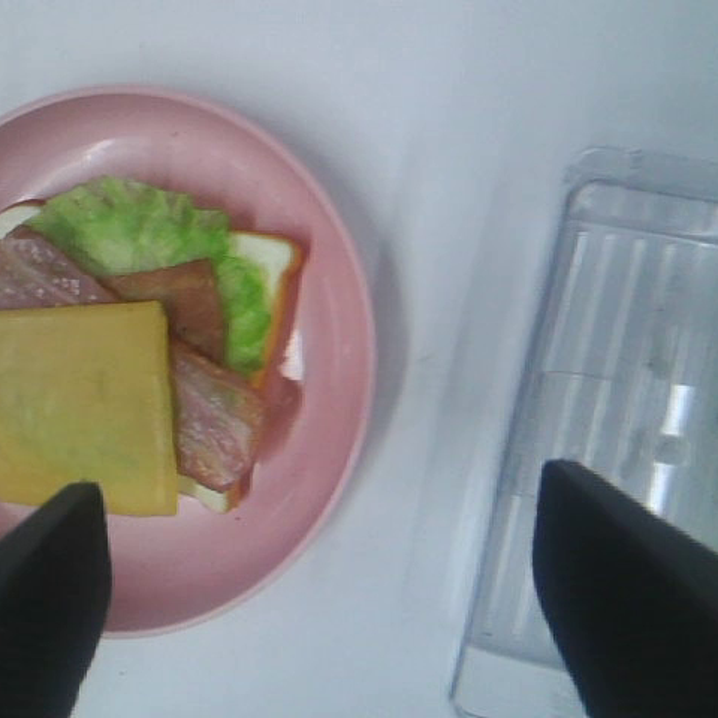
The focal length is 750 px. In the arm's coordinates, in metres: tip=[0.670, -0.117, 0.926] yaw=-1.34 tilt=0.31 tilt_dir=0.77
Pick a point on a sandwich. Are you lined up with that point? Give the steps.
Sandwich: pixel (99, 392)
Where the gripper would land: (365, 378)
Gap right in the image ≈ -0.101 m
Gap up in the image ≈ -0.009 m
Image right, in the arm's axes = (cos(yaw), sin(yaw)) = (cos(-1.34), sin(-1.34)) = (0.229, -0.973)
Image up, in the arm's axes = (-sin(yaw), cos(yaw)) = (0.973, 0.229)
Move = gap right · image right + gap up · image up = -0.101 · (0.229, -0.973) + (-0.009) · (0.973, 0.229) = (-0.032, 0.096) m
Goal = tip + move = (0.670, -0.117) + (-0.032, 0.096) = (0.638, -0.021) m
Length of the move = √((-0.032)² + 0.096²) = 0.101 m
Lined up (within 0.02 m)? 0.101 ≥ 0.02, so no
